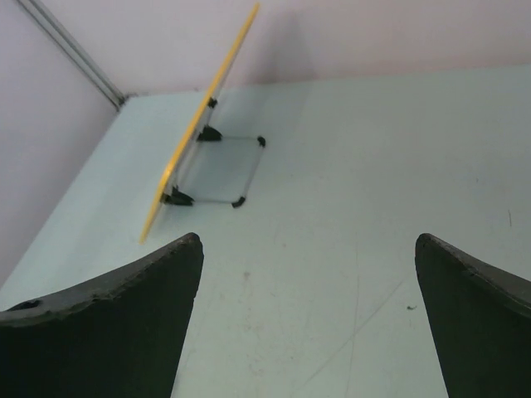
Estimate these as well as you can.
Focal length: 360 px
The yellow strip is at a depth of 38.4 centimeters.
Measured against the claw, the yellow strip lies left.
